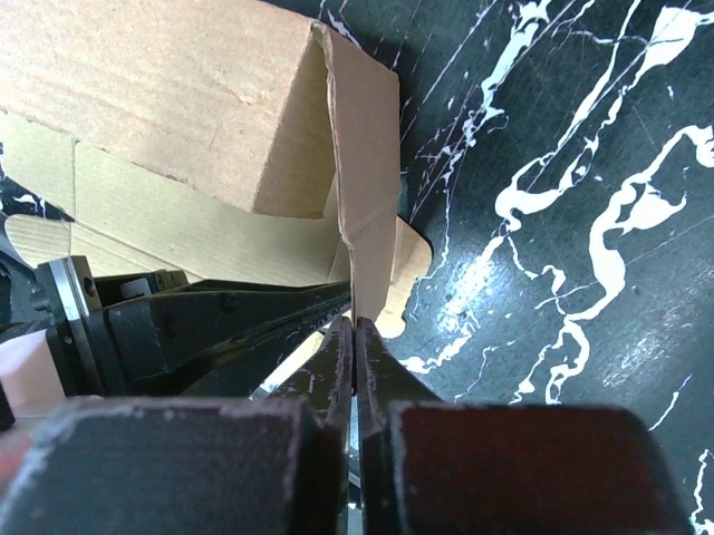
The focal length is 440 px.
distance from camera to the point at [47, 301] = 13 centimeters
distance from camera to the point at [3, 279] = 35 centimeters
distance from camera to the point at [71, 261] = 13 centimeters
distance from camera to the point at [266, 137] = 11 centimeters
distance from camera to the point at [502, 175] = 19 centimeters
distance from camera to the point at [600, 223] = 18 centimeters
